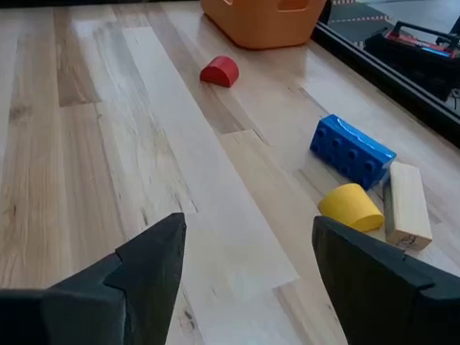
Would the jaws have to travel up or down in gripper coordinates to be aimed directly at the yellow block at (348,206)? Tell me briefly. Go down.
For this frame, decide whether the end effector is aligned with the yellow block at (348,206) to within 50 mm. No
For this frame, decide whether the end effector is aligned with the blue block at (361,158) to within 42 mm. No
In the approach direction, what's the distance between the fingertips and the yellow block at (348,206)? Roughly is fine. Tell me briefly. 102 mm or so.
